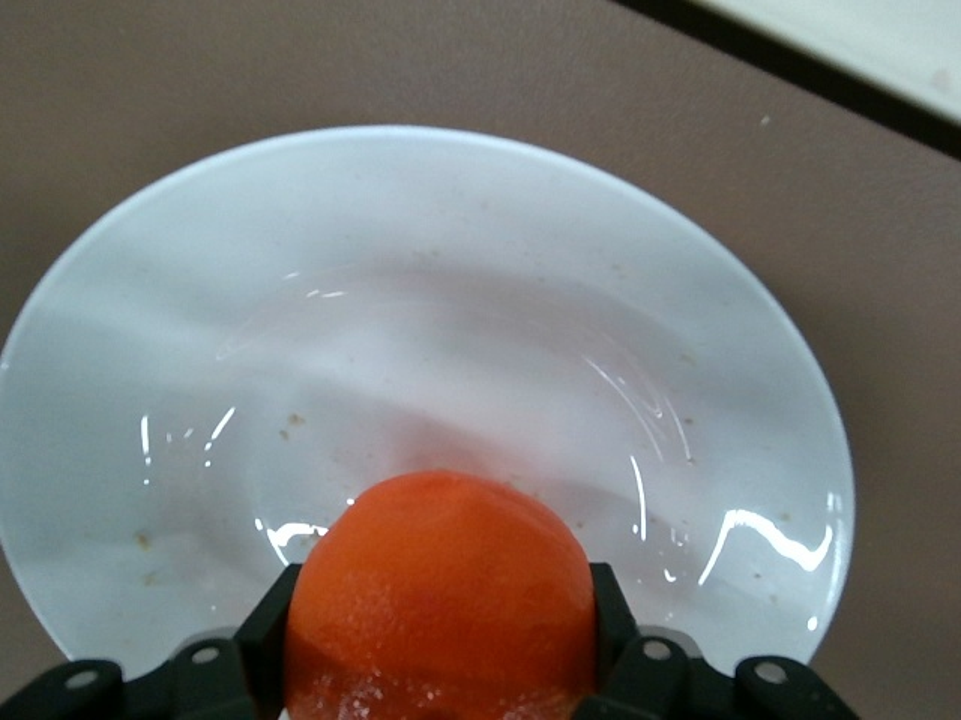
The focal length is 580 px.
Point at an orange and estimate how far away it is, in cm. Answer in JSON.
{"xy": [442, 603], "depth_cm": 11.7}
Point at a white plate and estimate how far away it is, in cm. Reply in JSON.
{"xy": [322, 314], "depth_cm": 15.4}
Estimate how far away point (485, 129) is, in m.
0.140
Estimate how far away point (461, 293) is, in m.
0.150
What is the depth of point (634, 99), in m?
0.137
